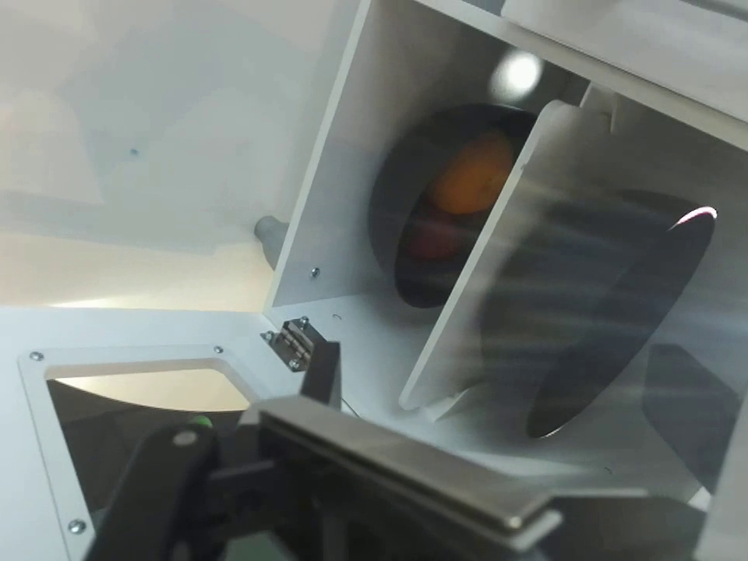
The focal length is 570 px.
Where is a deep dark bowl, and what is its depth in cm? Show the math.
Position in the image: (598, 269)
Opposite edges: (512, 383), (661, 194)
Size in pixels = √((661 - 512)² + (383 - 194)²) = 241 px
True size ≈ 13.7 cm
Distance from the camera = focal length × true size / size in pixels = 570 × 13.7 / 241 = 32.4 cm
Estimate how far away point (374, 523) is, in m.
0.08
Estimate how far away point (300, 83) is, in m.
0.42
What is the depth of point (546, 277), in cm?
32.5
